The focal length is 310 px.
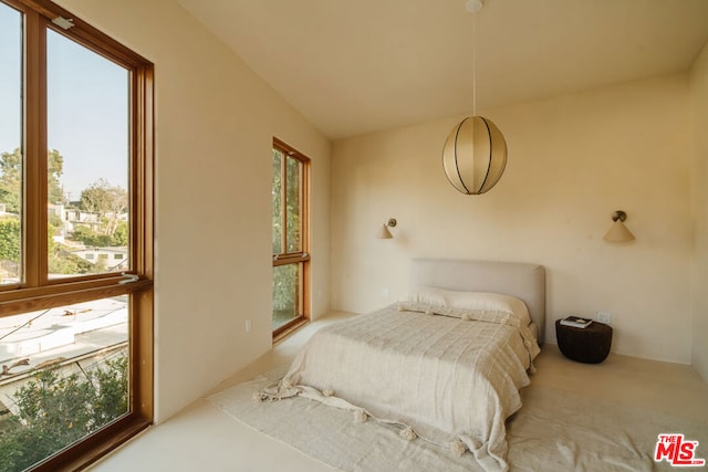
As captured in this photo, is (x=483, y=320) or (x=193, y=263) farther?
(x=483, y=320)

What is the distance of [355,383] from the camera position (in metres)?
2.29

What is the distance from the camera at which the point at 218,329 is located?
2.66 m

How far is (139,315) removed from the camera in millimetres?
2100

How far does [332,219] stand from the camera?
5070 mm

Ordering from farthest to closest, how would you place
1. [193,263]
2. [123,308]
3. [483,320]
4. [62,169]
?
[483,320], [193,263], [123,308], [62,169]

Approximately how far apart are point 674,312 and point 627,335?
1.45ft

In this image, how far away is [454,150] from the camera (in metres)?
2.28

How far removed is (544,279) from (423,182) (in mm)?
1879

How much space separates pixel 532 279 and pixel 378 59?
2.78 m

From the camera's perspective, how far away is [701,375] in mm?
2705

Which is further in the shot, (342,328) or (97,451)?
(342,328)

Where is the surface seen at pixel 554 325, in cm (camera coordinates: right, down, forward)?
(222, 99, 348)

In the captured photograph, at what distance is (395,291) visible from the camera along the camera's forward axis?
4.56 meters

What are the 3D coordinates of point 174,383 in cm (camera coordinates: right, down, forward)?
(-126, 103, 220)

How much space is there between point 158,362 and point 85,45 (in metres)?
1.97

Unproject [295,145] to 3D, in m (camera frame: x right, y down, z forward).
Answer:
(-0.74, -1.15, 3.98)

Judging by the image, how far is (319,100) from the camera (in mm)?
3672

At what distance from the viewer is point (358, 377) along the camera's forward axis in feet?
7.47

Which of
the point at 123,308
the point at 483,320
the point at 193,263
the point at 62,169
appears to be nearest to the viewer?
the point at 62,169

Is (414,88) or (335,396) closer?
(335,396)

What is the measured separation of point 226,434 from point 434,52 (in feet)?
10.8

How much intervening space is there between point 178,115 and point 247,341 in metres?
2.05
